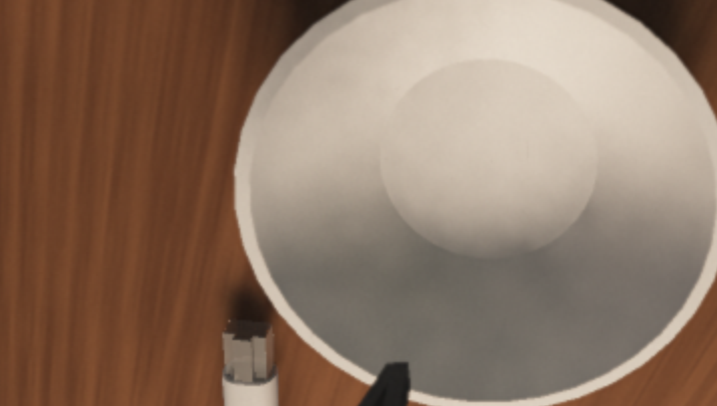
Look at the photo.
**Question:** Find the depth of the point at [341, 119]. Report lengths in mm. Tell me briefly.
**Answer:** The point at [341, 119] appears at a camera distance of 170 mm.

**Question:** Find the depth of the plug at [251, 395]. Report lengths in mm. Tell me briefly.
**Answer:** The plug at [251, 395] appears at a camera distance of 214 mm.

**Question:** Find the depth of the bowl at [483, 191]. Report lengths in mm. Tell me briefly.
**Answer:** The bowl at [483, 191] appears at a camera distance of 180 mm.

**Question:** Find the depth of the point at [567, 177]. Report lengths in mm. Tell me briefly.
**Answer:** The point at [567, 177] appears at a camera distance of 173 mm.

